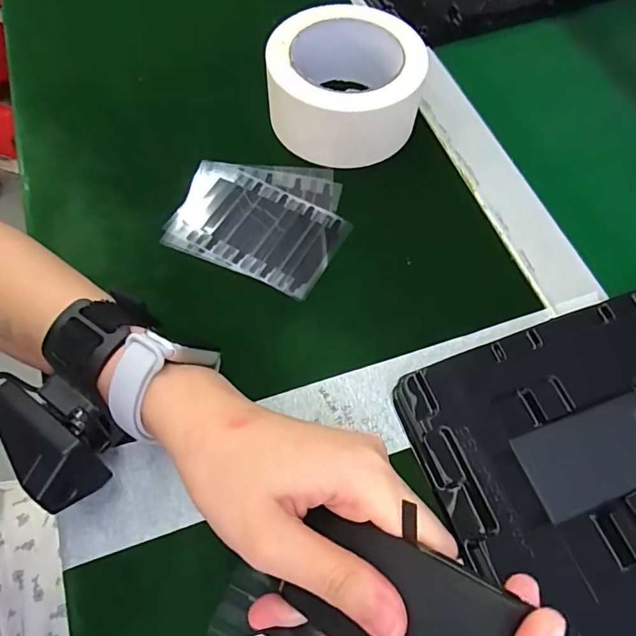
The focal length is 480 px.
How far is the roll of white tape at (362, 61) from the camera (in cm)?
36.1
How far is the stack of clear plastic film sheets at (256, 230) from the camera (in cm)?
34.1
